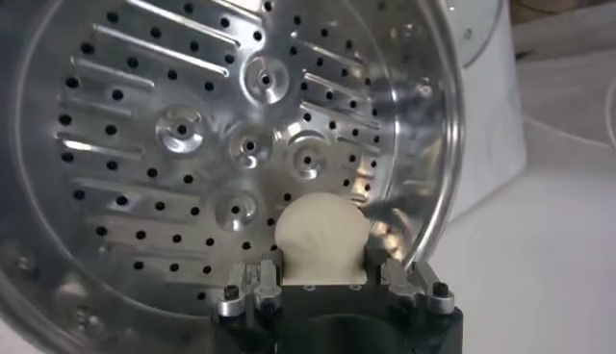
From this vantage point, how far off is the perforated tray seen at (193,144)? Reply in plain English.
From the viewpoint of this photo, the perforated tray seen at (193,144) is 9.1 in away.
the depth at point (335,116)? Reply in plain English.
The image puts point (335,116) at a depth of 10.8 in.
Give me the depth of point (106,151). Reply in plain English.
The distance from the camera to point (106,151) comes out to 8.2 in.
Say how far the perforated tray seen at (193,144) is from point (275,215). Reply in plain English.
The vector from the perforated tray seen at (193,144) to point (275,215) has a length of 3.4 in.
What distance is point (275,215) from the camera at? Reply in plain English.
The image puts point (275,215) at a depth of 10.6 in.
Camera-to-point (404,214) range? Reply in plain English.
The camera is separated from point (404,214) by 11.2 in.
